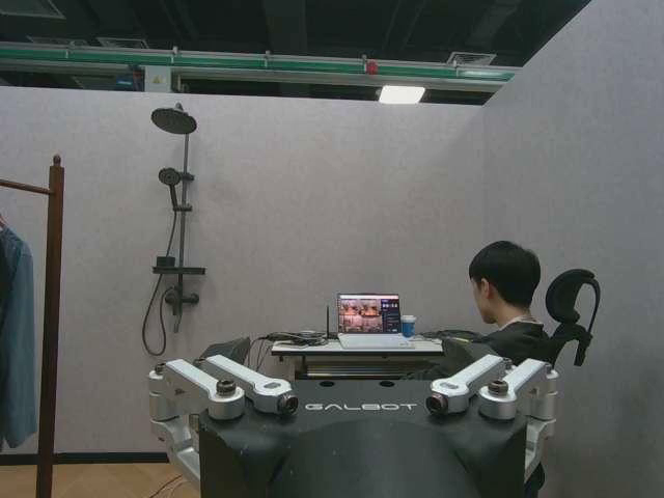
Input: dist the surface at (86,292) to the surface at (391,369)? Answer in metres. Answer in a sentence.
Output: As the crow flies, the surface at (86,292) to the surface at (391,369) is 1.77 m.
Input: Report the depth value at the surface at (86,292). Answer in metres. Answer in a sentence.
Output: The surface at (86,292) sits 2.32 m from the camera.
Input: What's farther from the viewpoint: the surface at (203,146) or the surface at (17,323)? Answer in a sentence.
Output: Between the surface at (203,146) and the surface at (17,323), the object deeper in the scene is the surface at (203,146).
